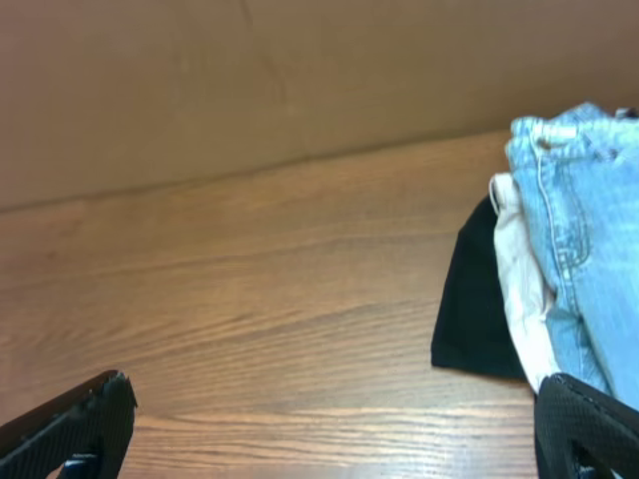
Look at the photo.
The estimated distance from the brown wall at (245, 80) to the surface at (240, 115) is 63 millimeters.
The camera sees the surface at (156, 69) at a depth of 537 millimeters.
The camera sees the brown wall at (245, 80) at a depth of 551 millimeters.
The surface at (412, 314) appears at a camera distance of 499 millimeters.
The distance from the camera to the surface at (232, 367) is 521 millimeters.
